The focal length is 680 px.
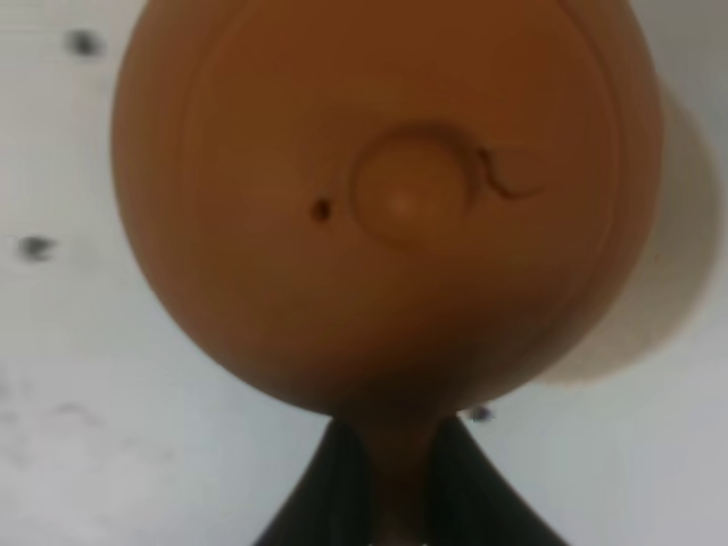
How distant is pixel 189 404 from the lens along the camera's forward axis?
23.8 centimetres

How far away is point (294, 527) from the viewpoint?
3.27 inches

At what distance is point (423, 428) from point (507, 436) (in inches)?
5.35

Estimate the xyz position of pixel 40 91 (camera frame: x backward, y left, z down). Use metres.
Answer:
(-0.232, 0.108, -0.062)

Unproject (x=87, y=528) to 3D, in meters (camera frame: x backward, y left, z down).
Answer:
(-0.241, 0.096, 0.088)

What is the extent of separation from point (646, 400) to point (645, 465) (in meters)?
0.02

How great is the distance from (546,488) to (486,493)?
16.0 centimetres

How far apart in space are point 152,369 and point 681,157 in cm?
19.0

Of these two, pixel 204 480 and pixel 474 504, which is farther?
pixel 204 480

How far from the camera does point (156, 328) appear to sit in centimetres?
23.7

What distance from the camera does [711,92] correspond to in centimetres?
22.6

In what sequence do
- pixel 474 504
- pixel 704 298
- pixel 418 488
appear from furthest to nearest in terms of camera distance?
1. pixel 704 298
2. pixel 418 488
3. pixel 474 504

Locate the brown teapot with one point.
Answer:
(387, 193)

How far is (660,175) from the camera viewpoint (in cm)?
22.2

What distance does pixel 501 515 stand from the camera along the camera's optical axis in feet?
0.28

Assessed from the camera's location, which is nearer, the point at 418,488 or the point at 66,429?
the point at 418,488

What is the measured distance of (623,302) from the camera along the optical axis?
9.11 inches

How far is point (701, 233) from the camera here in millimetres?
229
